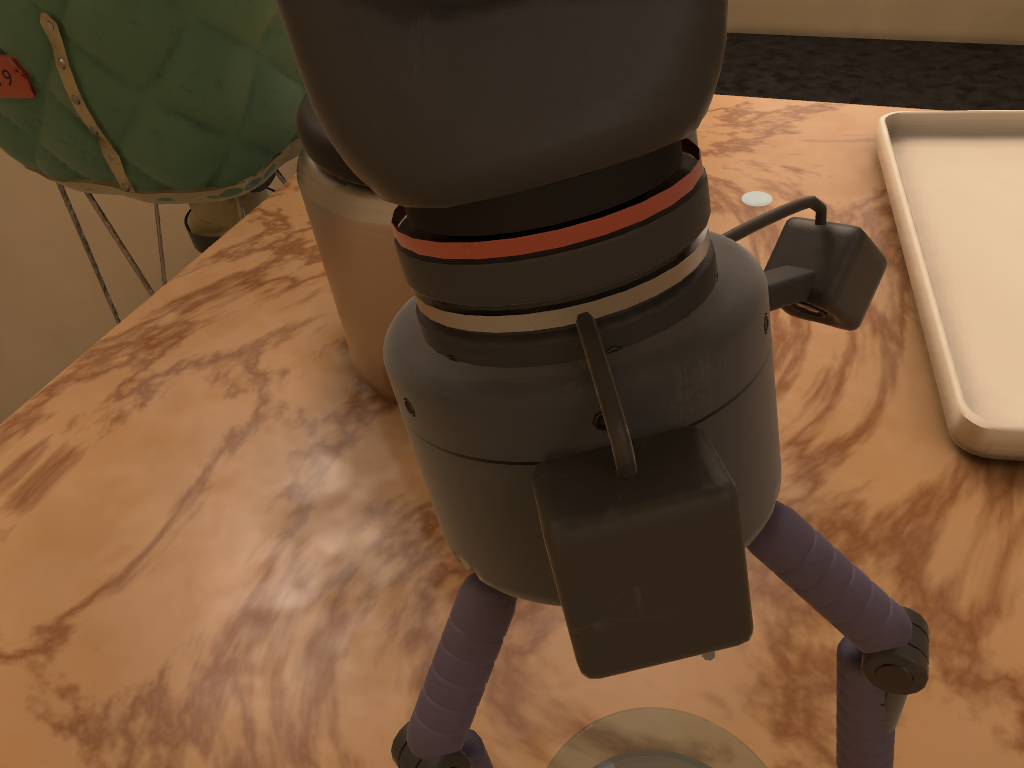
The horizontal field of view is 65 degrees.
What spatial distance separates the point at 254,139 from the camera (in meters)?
0.821

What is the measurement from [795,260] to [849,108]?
2.048 feet

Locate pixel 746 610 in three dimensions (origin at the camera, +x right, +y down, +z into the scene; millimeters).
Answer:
(40, 39, 138)

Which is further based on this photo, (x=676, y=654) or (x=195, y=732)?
(x=195, y=732)

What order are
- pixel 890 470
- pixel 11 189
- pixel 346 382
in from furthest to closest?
1. pixel 11 189
2. pixel 346 382
3. pixel 890 470

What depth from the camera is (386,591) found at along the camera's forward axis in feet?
1.369

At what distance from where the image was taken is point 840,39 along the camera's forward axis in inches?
111.41

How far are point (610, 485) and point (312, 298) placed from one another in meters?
0.521

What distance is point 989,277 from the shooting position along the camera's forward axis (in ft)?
1.788

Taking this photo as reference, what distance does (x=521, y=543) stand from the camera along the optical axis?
0.161m

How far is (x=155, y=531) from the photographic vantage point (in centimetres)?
46.3

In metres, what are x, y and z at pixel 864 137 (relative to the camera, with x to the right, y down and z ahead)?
(0.311, -0.218, 0.715)

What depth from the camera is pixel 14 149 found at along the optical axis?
86.9cm

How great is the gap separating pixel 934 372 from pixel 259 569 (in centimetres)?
40.5

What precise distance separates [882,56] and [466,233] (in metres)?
3.024

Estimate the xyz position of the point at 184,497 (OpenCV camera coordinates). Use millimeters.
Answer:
(-194, 67, 480)

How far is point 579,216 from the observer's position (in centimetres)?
13.8

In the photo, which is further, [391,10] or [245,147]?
[245,147]

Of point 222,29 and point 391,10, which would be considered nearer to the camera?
point 391,10

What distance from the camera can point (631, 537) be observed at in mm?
128

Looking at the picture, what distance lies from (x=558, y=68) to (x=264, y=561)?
1.210 ft

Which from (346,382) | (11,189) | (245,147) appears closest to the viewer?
(346,382)

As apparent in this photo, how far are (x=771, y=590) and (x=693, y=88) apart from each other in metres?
0.314
